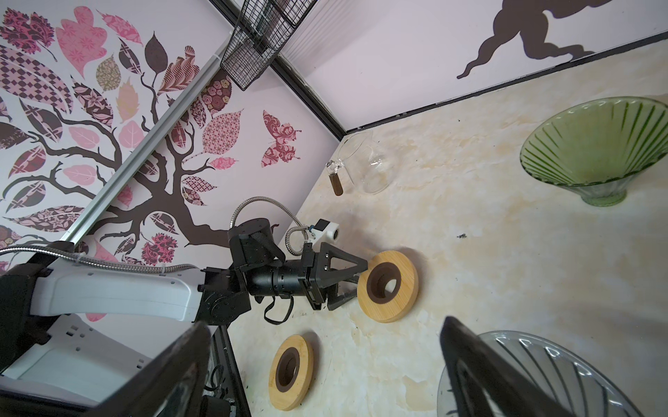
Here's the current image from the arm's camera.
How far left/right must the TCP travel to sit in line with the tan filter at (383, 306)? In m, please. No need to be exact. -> Right 0.09 metres.
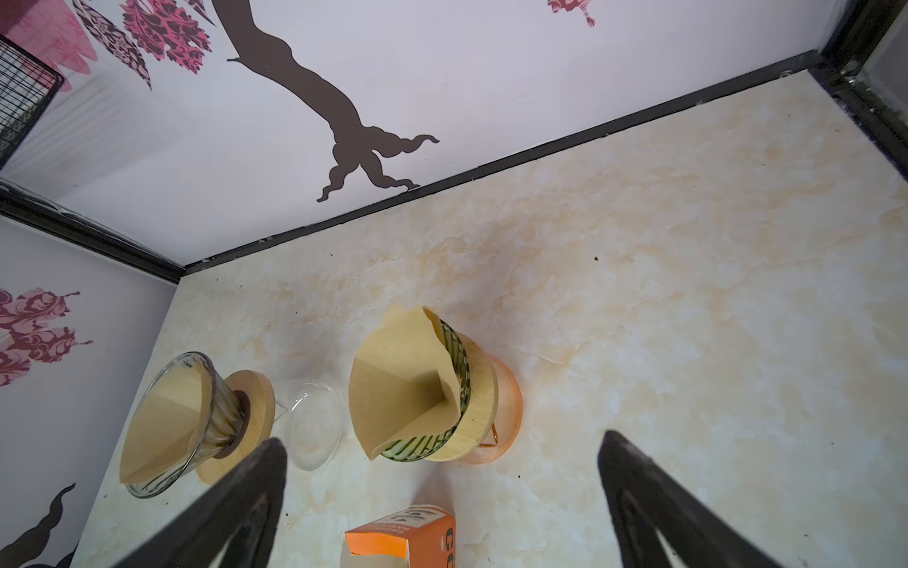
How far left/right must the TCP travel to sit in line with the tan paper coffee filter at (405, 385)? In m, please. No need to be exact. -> Left 0.03 metres.
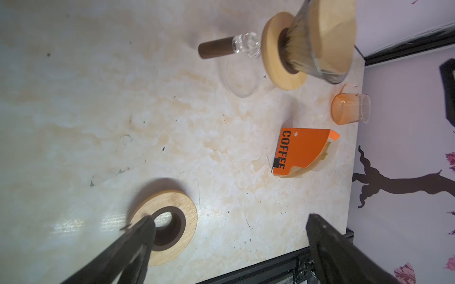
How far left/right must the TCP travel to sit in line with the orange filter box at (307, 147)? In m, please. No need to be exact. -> Right 0.17 metres.
